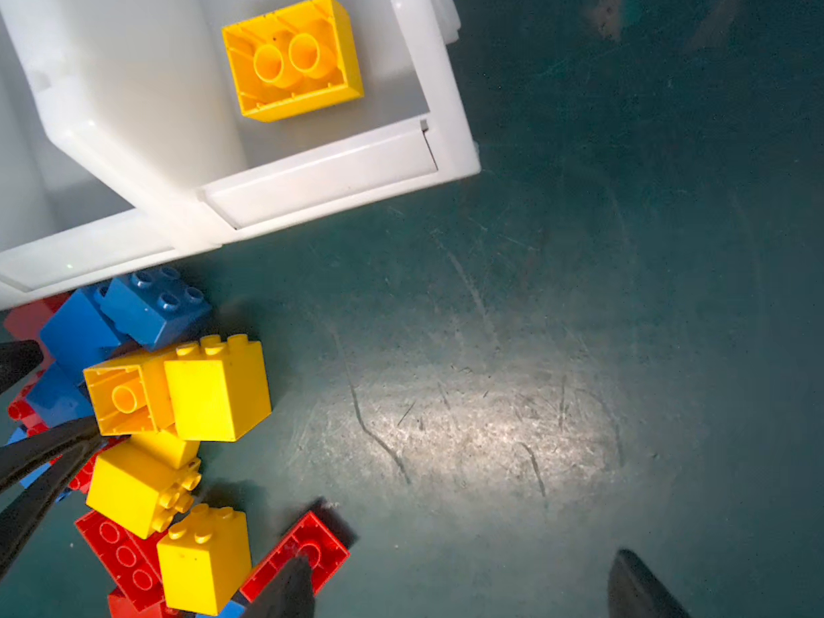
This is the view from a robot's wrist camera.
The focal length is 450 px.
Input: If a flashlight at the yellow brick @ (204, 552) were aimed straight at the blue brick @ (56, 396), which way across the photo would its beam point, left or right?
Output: left
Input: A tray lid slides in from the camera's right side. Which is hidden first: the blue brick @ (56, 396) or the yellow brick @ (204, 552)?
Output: the yellow brick
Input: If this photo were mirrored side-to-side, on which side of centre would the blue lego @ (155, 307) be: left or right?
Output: right
